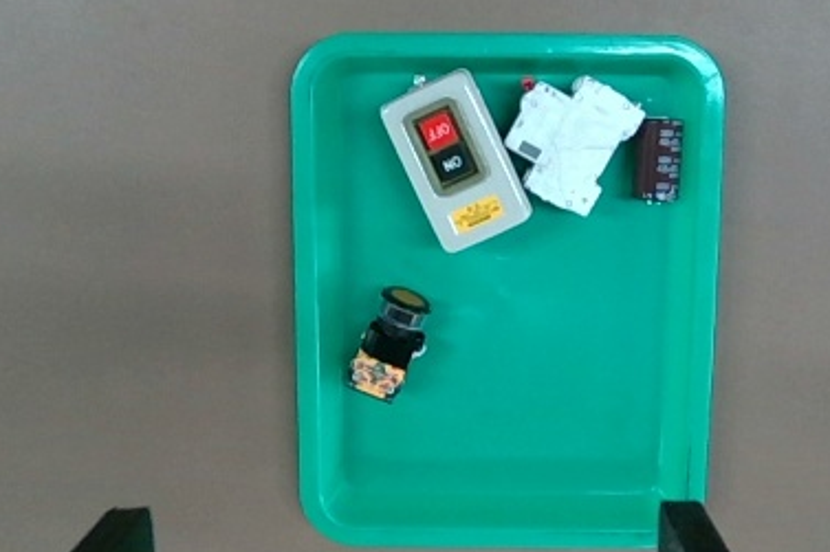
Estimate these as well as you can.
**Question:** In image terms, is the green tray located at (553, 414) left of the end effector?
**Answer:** no

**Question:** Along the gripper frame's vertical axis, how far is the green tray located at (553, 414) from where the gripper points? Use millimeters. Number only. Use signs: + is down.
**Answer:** 118

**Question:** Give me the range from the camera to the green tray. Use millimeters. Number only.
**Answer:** 573

